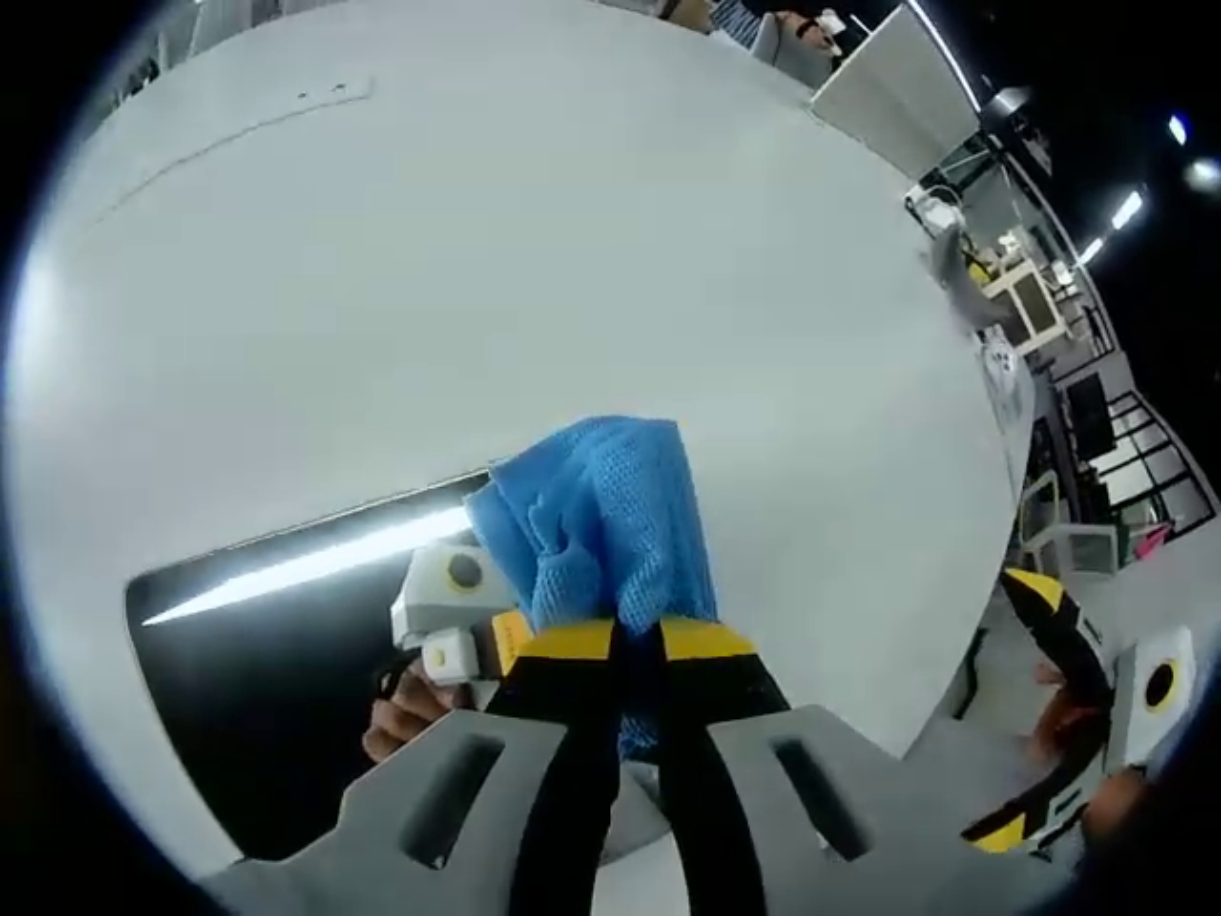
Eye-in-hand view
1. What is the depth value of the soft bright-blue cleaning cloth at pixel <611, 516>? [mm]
Roughly 116 millimeters.
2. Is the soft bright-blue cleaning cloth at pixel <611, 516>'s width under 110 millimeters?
Yes.
